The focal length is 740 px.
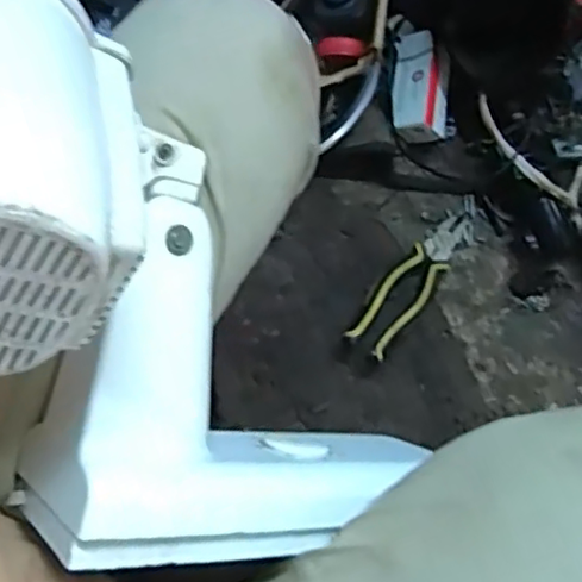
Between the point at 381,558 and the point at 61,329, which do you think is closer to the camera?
the point at 61,329

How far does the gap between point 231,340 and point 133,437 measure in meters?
0.363

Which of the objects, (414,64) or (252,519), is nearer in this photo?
(252,519)

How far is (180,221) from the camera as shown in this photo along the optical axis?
36.8 cm

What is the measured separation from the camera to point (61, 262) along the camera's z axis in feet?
0.804

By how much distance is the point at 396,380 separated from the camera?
710 millimetres

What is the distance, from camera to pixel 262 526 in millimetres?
374

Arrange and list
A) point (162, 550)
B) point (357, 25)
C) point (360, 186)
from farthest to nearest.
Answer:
point (360, 186) > point (357, 25) > point (162, 550)

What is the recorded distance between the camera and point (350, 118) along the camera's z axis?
0.711 metres

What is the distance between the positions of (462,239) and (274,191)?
0.383m

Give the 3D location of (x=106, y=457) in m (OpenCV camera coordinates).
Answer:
(-0.082, 0.073, 0.338)

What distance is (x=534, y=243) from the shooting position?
73.2cm

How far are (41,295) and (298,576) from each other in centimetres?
20.8

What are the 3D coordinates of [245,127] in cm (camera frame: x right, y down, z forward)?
(-2.5, -8.9, 39.1)

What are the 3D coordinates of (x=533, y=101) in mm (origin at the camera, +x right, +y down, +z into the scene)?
(251, -197, 750)

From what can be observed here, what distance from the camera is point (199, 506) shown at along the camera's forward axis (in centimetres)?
35.8

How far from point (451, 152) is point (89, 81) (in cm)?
53.4

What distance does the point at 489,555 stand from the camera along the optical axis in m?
0.323

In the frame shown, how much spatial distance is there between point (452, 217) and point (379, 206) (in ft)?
0.253

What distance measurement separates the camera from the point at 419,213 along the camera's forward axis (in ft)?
2.563

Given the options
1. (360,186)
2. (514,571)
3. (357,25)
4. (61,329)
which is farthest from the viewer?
(360,186)

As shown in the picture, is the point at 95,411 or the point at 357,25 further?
the point at 357,25

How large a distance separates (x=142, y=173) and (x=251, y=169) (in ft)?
0.239
